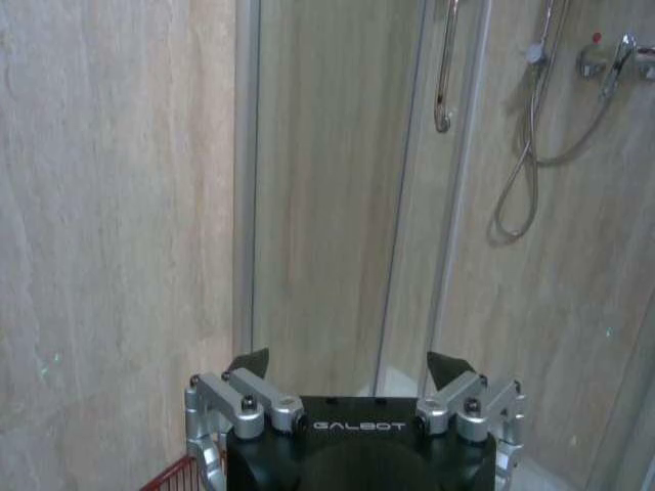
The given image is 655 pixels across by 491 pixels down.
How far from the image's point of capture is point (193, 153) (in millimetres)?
600

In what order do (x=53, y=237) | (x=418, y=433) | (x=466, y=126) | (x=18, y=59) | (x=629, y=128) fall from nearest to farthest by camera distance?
(x=418, y=433) < (x=18, y=59) < (x=53, y=237) < (x=629, y=128) < (x=466, y=126)

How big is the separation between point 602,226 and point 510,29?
502 mm

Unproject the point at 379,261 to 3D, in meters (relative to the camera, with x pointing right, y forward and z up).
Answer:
(0.167, 1.171, -0.031)

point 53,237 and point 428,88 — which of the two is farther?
point 428,88

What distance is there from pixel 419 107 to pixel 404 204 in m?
0.252

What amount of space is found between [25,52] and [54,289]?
0.803ft

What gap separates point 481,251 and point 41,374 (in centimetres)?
112.4

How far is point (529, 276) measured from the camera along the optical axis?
1.030 metres

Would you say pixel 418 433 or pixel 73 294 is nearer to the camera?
pixel 418 433

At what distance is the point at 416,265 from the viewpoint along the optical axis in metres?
1.239

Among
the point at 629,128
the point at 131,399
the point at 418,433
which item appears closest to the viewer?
the point at 418,433

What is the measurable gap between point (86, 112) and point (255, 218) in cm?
30.1

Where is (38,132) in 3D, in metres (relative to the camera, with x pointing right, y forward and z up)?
(-0.392, 0.445, 0.118)

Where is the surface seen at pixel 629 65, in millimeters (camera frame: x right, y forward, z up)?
(753, 840, 348)

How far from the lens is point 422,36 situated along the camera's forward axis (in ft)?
3.470

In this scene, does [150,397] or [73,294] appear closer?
[73,294]

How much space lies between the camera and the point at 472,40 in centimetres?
105.2

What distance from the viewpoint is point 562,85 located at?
3.085ft

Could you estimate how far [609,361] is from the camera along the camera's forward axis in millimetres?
931

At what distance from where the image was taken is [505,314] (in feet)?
3.546

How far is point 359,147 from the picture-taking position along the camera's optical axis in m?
0.938

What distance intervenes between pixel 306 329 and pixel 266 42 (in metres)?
0.492
